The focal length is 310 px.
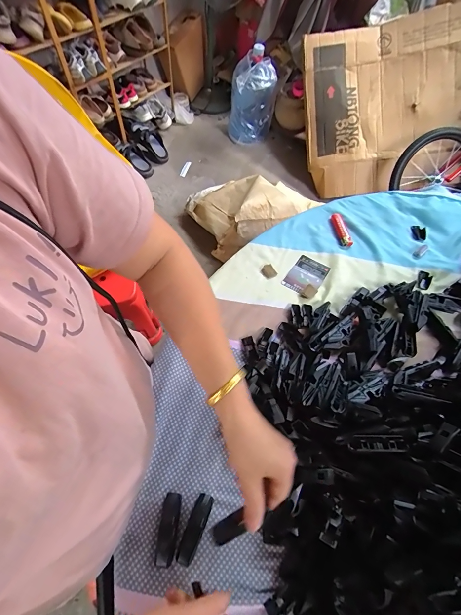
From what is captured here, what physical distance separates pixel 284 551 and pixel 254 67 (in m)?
2.38

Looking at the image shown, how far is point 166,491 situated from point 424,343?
0.46m

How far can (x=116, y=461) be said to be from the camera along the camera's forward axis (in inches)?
10.94

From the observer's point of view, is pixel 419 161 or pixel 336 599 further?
pixel 419 161

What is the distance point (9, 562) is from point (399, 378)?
0.47m

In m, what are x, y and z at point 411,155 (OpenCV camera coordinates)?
(1.033, -0.867, 1.755)

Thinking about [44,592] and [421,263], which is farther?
[421,263]

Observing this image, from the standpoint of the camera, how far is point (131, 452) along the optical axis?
0.31m

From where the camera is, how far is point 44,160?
18.8cm

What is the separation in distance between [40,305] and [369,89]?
7.385ft

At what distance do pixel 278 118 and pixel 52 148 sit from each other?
2.57 m

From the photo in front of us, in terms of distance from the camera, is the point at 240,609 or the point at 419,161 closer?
the point at 240,609

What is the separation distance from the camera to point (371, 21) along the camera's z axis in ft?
6.55

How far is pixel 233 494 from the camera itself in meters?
0.40

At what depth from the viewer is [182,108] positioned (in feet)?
7.61

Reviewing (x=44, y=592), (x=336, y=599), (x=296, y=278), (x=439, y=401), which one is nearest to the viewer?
(x=44, y=592)

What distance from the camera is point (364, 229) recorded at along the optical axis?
2.118 ft

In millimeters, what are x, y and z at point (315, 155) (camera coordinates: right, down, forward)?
(539, -961, 1953)

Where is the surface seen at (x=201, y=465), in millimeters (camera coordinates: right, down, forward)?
(-39, 211, 411)

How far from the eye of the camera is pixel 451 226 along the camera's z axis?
25.63 inches

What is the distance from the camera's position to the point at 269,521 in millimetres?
376

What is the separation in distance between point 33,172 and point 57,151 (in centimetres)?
2.0

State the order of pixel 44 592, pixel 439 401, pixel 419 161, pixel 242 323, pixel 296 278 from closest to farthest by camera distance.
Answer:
pixel 44 592, pixel 439 401, pixel 242 323, pixel 296 278, pixel 419 161
